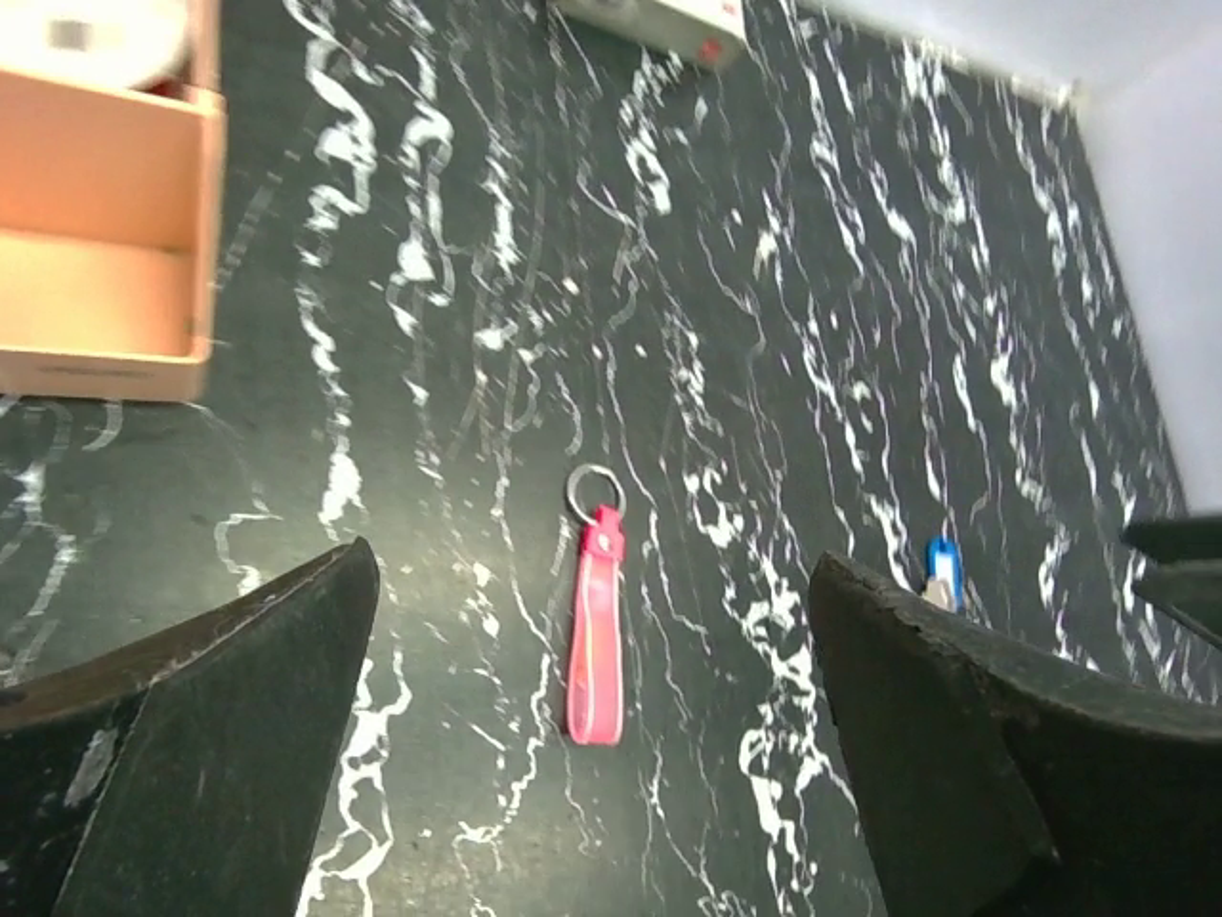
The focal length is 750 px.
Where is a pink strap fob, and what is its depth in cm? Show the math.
Pixel: (596, 667)
Opposite edges: (595, 467), (595, 744)
Size in the image = 744 - 467 = 277 px
Actual size: about 12.5 cm
Distance from the camera = focal length * actual size / size in the image = 750 * 12.5 / 277 = 33.8 cm
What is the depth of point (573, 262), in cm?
38.5
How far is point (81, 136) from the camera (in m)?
0.22
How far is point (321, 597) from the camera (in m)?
0.12
